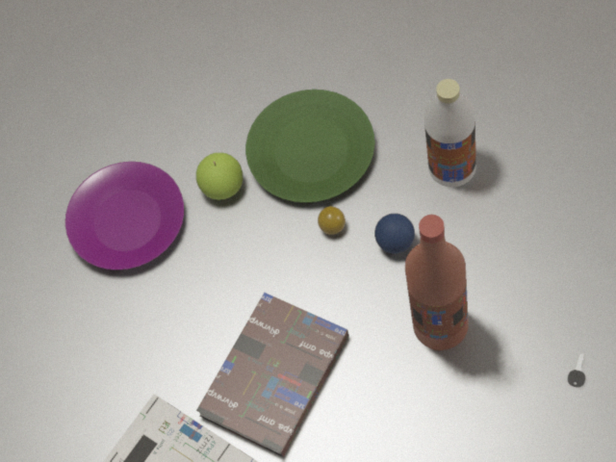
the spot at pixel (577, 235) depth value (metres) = 1.87
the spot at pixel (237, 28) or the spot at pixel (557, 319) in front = spot at pixel (557, 319)
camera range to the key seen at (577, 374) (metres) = 1.77
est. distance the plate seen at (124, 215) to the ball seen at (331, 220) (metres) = 0.31
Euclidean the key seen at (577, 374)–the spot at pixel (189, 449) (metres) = 0.52
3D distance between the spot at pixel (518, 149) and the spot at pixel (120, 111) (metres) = 0.61
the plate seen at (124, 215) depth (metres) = 1.97
